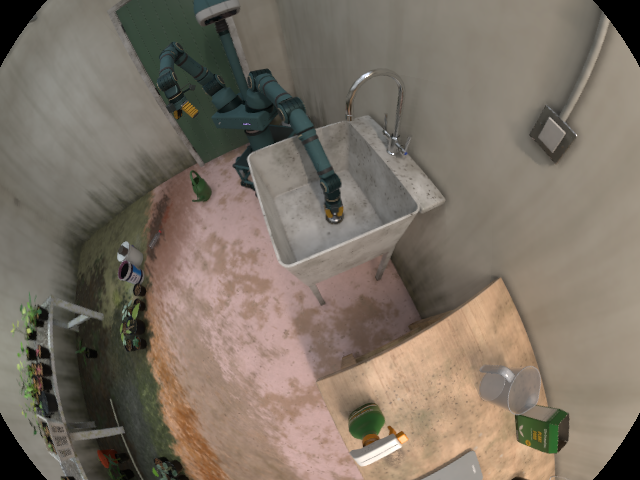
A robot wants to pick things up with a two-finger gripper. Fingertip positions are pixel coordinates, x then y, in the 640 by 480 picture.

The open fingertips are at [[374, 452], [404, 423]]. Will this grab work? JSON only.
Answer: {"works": false, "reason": "finger_hits_object"}

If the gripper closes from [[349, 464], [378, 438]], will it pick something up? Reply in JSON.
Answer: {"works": false, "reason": "finger_hits_object"}

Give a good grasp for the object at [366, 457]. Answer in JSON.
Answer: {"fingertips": [[350, 439], [367, 467]]}

